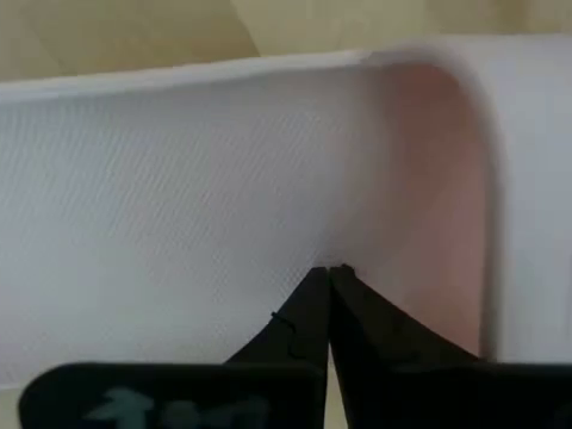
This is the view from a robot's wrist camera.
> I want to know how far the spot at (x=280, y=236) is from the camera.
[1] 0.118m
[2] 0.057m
1
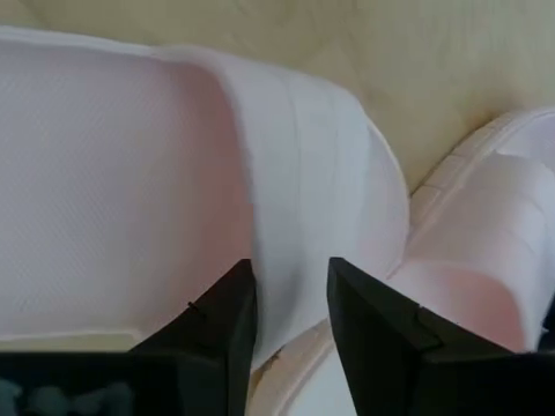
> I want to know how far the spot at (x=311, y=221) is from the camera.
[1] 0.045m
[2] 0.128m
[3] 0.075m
2
